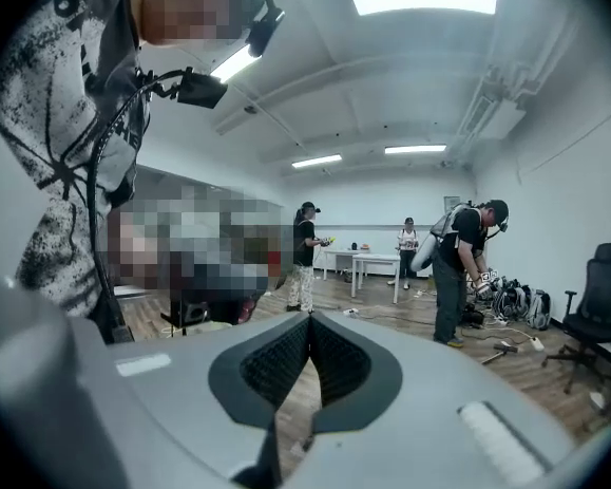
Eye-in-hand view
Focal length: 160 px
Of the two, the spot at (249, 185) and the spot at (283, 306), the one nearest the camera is the spot at (283, 306).
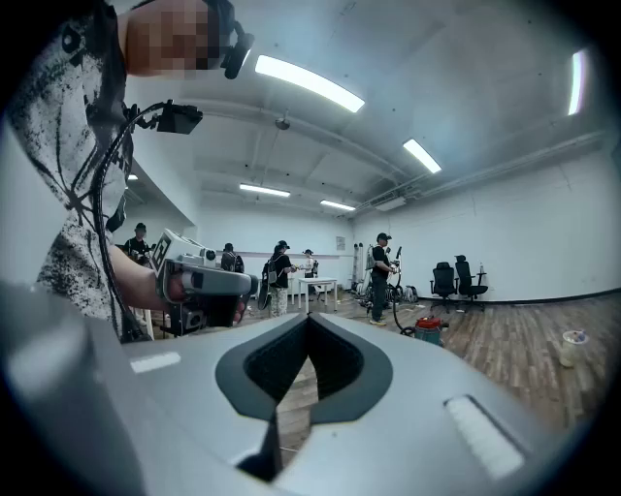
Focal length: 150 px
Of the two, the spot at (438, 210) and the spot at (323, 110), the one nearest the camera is the spot at (323, 110).
